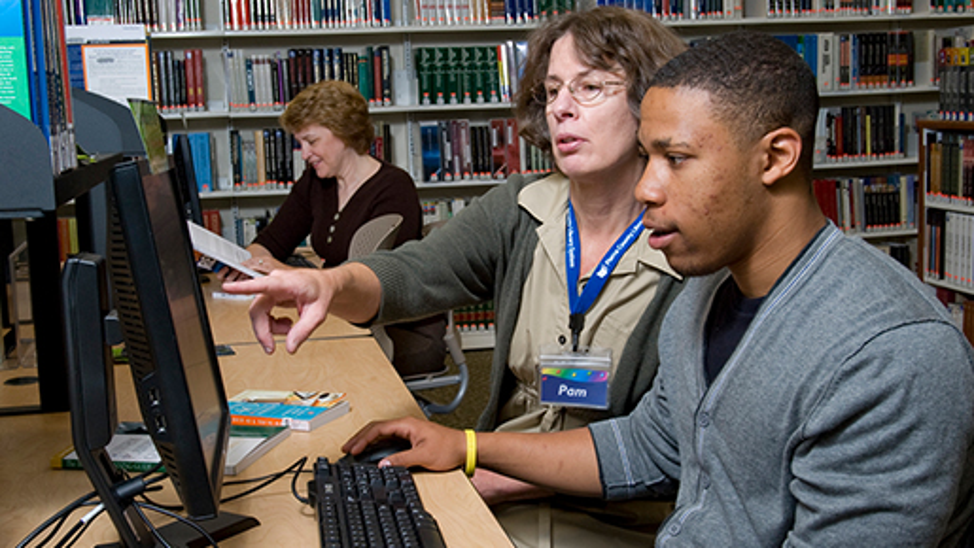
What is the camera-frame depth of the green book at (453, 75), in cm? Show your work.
Opposite edges: (455, 47), (454, 104)
Physical size across the view: about 31.0 cm
Size in the image = sqrt((455 - 454)^2 + (104 - 47)^2) = 57 px
Focal length: about 870 px
Distance = focal length * physical size / size in the image = 870 * 31.0 / 57 = 473.2 cm
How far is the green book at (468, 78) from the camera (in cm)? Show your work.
Opposite edges: (469, 46), (469, 103)
Physical size across the view: about 31.2 cm
Size in the image = 103 - 46 = 57 px
Distance = focal length * physical size / size in the image = 870 * 31.2 / 57 = 476.2 cm
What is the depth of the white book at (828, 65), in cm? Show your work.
Opposite edges: (828, 33), (828, 91)
Physical size across the view: about 33.0 cm
Size in the image = 91 - 33 = 58 px
Distance = focal length * physical size / size in the image = 870 * 33.0 / 58 = 495.0 cm
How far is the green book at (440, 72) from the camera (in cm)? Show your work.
Opposite edges: (440, 47), (440, 104)
Physical size across the view: about 31.0 cm
Size in the image = 104 - 47 = 57 px
Distance = focal length * physical size / size in the image = 870 * 31.0 / 57 = 473.2 cm
